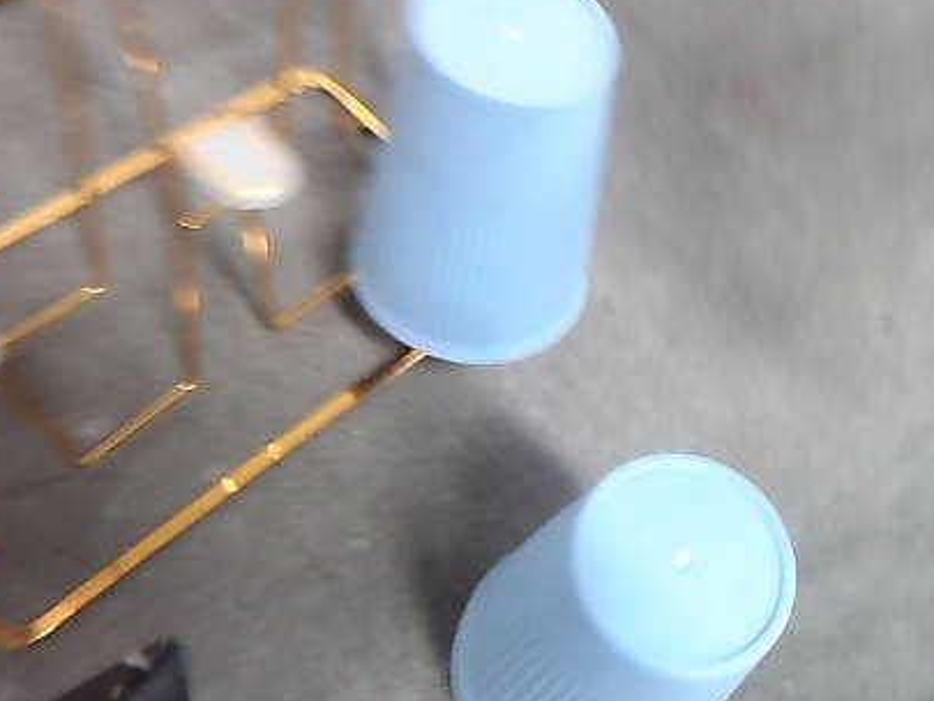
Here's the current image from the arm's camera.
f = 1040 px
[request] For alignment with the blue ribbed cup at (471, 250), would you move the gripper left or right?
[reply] left
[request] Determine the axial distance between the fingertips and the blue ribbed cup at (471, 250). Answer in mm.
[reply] 211mm
